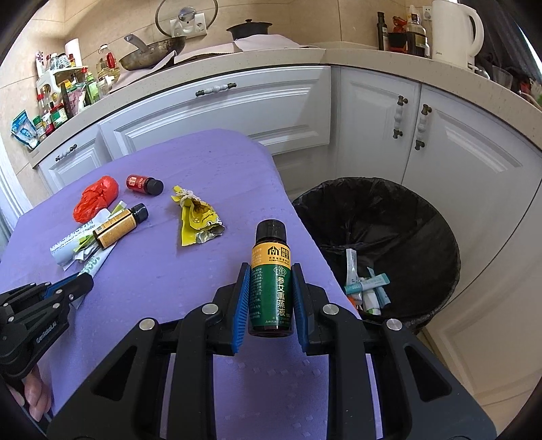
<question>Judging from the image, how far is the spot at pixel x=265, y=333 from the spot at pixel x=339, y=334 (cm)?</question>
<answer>Roughly 4.6 cm.</answer>
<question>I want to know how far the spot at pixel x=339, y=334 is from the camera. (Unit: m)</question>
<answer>Roughly 0.063 m.</answer>
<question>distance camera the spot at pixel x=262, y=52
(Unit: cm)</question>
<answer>Roughly 49.8 cm.</answer>
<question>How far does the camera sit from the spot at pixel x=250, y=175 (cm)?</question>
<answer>Roughly 24.6 cm.</answer>
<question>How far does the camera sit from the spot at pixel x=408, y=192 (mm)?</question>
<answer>Roughly 315 mm.</answer>
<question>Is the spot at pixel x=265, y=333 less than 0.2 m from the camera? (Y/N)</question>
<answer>Y.</answer>
